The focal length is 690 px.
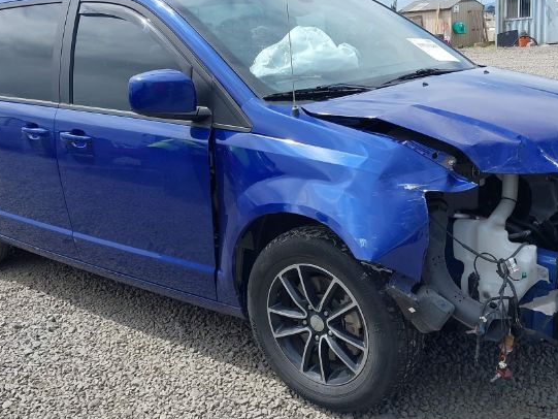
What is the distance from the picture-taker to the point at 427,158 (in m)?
2.66

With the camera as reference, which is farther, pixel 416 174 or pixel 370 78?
pixel 370 78

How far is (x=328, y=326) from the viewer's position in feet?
9.79

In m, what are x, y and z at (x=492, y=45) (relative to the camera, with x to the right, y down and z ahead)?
(11.35, -8.70, 36.97)

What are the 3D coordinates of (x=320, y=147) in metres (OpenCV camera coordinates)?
(0.17, -0.26, 2.82)

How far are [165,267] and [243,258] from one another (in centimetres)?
51

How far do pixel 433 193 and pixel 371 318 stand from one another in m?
0.57

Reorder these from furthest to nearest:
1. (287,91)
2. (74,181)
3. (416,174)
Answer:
(74,181) > (287,91) > (416,174)

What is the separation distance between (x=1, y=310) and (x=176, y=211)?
185cm

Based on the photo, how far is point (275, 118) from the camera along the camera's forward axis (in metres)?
2.98

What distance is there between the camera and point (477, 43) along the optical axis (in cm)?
3969

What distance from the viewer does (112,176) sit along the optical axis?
3.60 meters

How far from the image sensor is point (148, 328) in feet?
13.2

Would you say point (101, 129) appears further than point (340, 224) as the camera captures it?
Yes

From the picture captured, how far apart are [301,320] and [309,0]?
1923 millimetres

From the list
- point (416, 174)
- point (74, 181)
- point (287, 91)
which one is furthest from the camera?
point (74, 181)

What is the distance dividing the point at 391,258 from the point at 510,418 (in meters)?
0.94

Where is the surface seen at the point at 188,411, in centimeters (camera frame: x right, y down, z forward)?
(-42, 94, 317)

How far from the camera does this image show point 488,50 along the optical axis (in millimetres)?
33007

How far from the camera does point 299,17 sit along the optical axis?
147 inches

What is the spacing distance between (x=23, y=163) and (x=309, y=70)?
1.95 m

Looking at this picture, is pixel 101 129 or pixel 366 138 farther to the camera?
pixel 101 129

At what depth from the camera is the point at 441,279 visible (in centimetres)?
280
